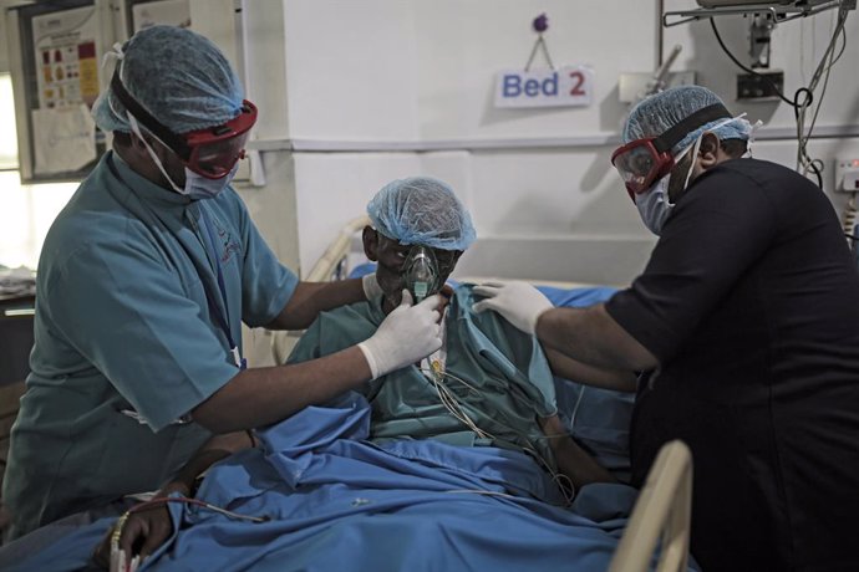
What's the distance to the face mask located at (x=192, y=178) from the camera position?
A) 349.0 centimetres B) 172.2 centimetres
B)
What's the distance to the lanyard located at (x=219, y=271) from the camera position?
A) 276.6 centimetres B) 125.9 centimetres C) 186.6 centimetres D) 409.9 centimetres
C)
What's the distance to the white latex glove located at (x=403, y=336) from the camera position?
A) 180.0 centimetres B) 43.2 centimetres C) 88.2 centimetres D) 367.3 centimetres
A)
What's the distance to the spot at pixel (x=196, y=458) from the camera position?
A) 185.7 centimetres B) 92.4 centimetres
A)
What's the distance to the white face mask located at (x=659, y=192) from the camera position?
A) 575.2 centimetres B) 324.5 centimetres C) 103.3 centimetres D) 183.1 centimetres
D)
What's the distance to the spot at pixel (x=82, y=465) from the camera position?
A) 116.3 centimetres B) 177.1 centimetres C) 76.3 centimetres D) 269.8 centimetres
B)
